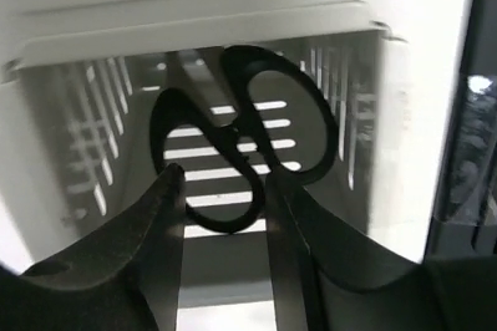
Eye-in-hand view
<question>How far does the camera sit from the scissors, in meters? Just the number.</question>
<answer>0.166</answer>
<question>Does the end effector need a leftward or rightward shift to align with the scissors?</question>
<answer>left</answer>
